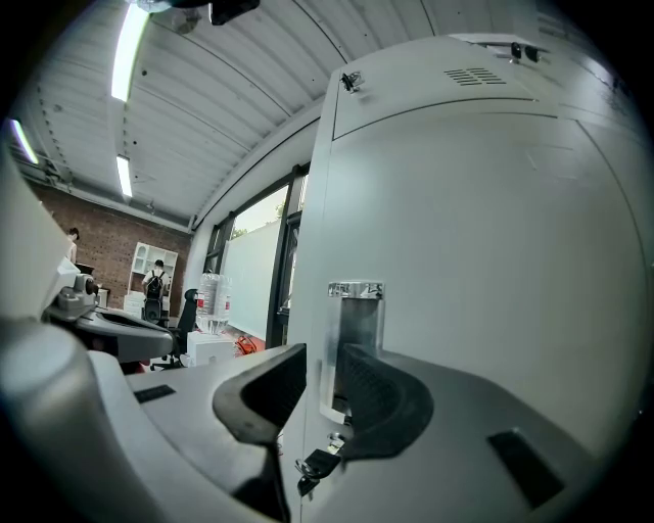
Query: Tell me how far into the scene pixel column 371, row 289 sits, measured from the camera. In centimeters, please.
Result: 10.6
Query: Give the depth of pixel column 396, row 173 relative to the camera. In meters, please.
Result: 0.103
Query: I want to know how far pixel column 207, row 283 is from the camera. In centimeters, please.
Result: 97.0
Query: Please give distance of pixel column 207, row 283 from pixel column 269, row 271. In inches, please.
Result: 23.4
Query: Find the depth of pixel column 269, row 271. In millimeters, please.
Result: 1474
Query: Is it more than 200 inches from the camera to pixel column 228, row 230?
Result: No.
